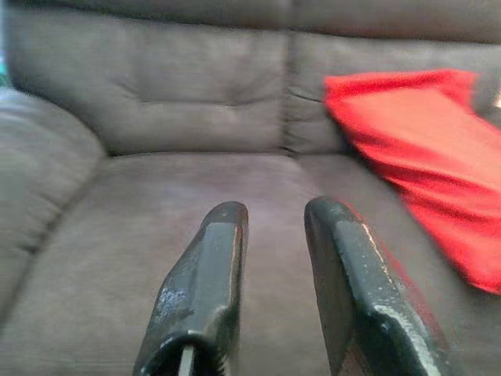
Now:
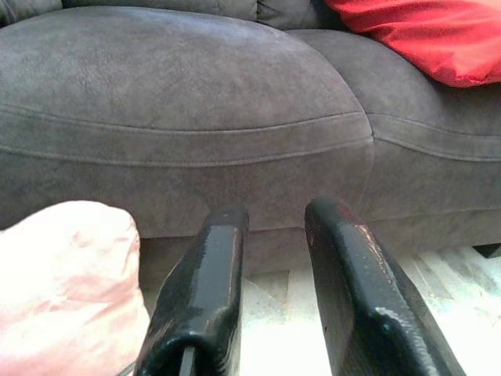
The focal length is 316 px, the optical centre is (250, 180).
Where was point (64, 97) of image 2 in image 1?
[97, 344]
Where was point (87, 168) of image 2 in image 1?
out of view
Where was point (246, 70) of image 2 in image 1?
[262, 285]
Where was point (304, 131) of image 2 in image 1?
[318, 346]
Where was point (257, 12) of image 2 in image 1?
[282, 140]
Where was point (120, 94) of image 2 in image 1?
[146, 334]
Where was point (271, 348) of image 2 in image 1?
out of view
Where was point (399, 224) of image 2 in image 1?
out of view
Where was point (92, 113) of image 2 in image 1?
[120, 357]
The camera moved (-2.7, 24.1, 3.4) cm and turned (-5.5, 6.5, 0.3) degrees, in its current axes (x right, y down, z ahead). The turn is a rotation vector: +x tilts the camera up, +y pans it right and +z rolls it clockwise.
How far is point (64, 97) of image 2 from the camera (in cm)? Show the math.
Match in image 1: (97, 344)
Lens distortion: small
Corrected for the turn = (97, 344) rotated by (5.5, -6.5, -0.3) degrees = (59, 317)
Disparity in y = 317 - 97 = 220 px
Pixels from centre = 317 - 180 = 137 px
Depth = (focal length × move down - pixels from centre × move ahead) / disparity = (316 × 24.1 - 137 × 3.4) / 220 = (7615.6 - 465.8) / 220 = 7149.8 / 220 = 32.5 cm
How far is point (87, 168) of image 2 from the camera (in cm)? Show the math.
Match in image 1: out of view, so can't triangulate
Depth by eye ≈ 33.6 cm
